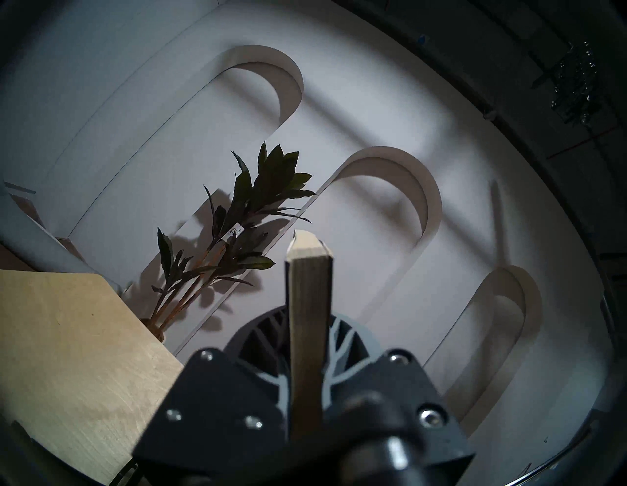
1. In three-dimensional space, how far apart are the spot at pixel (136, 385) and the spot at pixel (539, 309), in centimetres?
254.2 cm or so.
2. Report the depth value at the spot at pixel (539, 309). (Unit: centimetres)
I'd estimate 161.1 cm.
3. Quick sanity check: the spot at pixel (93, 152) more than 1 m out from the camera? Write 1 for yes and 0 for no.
1
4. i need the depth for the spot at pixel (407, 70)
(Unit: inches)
Somewhere near 66.9 in.
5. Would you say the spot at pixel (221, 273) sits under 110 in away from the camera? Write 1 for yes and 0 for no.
1
